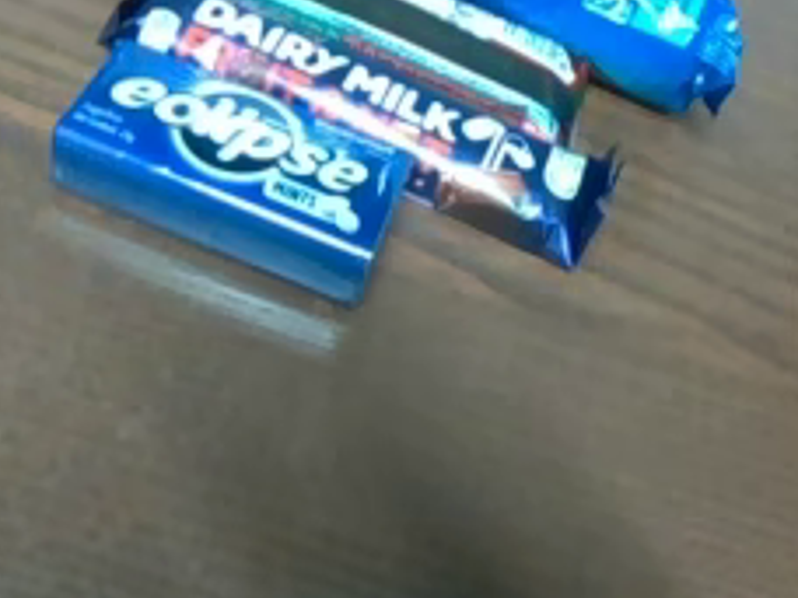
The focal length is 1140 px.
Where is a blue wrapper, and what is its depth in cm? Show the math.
Location: (194, 152)
Edges: (75, 102), (381, 230)
Size in the image = √((381 − 75)² + (230 − 102)²) = 332 px
True size ≈ 7.6 cm
Distance from the camera = focal length × true size / size in the image = 1140 × 7.6 / 332 = 26.1 cm
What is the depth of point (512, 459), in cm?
26.1
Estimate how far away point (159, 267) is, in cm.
26.5
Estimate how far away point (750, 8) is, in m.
0.413
